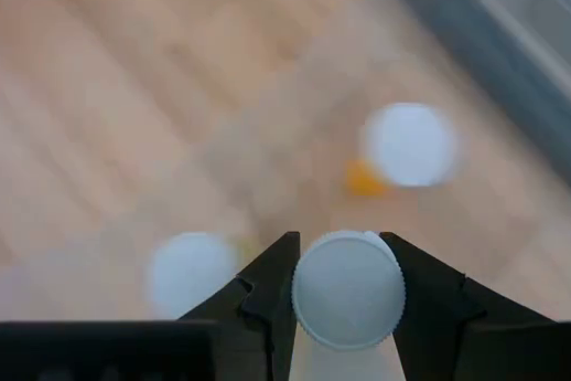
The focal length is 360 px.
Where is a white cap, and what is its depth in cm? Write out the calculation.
Position in the image: (347, 281)
Edge pixels: (348, 231), (348, 349)
Size in the image = 349 - 231 = 118 px
True size: about 2.2 cm
Distance = focal length * true size / size in the image = 360 * 2.2 / 118 = 6.7 cm
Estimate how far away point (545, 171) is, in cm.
16.5
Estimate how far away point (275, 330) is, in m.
0.065
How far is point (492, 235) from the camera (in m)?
0.162
